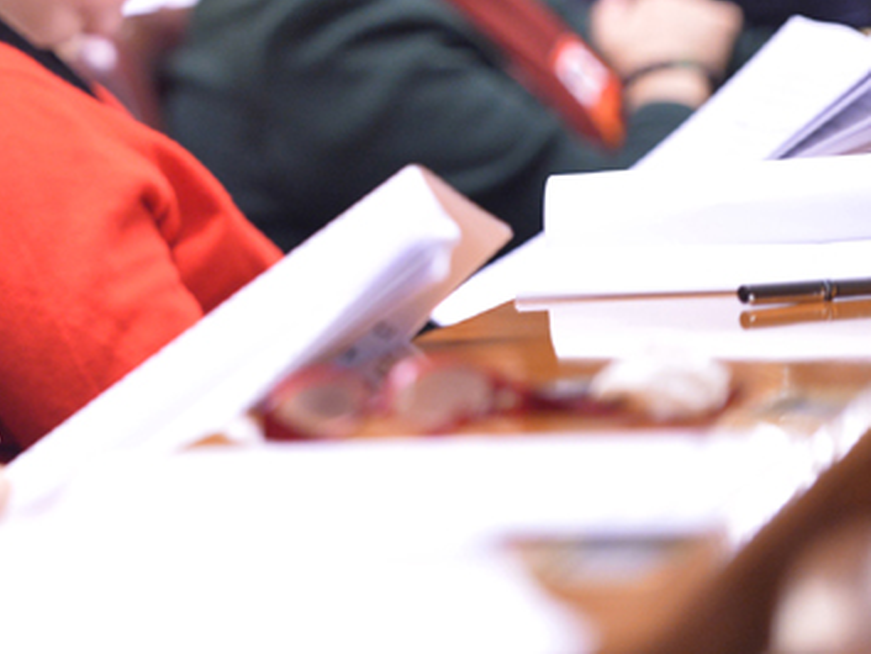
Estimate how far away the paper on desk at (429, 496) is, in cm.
288.5
